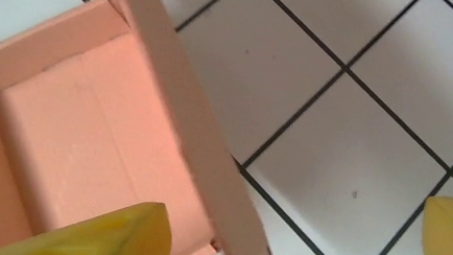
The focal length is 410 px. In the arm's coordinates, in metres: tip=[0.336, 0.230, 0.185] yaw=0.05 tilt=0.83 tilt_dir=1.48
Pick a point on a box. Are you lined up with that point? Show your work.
Box: at (66, 129)
Where the gripper would land if it went straight down: (252, 223)
Offset right in the picture ≈ -0.117 m
Offset up in the picture ≈ 0.057 m
Picture right, in the arm's axes = (cos(yaw), sin(yaw)) = (cos(0.05), sin(0.05)) = (0.999, 0.050)
Picture up, in the arm's axes = (-sin(yaw), cos(yaw)) = (-0.050, 0.999)
Move = offset right · picture right + offset up · picture up = -0.117 · (0.999, 0.050) + 0.057 · (-0.050, 0.999) = (-0.120, 0.051) m
Target = tip + move = (0.336, 0.230) + (-0.120, 0.051) = (0.216, 0.281) m
Distance to move = √((-0.120)² + 0.051²) = 0.130 m
Lined up (within 0.02 m)? 0.130 ≥ 0.02, so no
